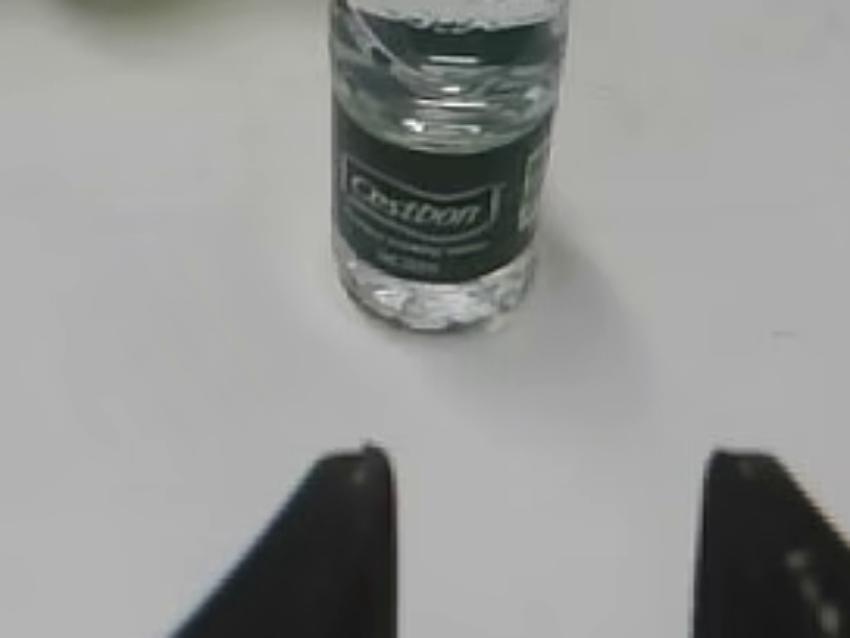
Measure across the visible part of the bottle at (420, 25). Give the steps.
Real size ≈ 5.6 cm
Edges: (329, 25), (567, 25)
Size in pixels = 567 − 329 = 238 px
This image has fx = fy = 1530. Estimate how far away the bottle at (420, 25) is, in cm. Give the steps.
Depth = focal length × real size ÷ size in pixels = 1530 × 5.6 ÷ 238 = 36.0 cm
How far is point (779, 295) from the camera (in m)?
0.45
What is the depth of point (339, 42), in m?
0.37
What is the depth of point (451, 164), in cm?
37.5
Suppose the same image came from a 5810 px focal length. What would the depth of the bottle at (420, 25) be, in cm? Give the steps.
Depth = focal length × real size ÷ size in pixels = 5810 × 5.6 ÷ 238 = 136.7 cm
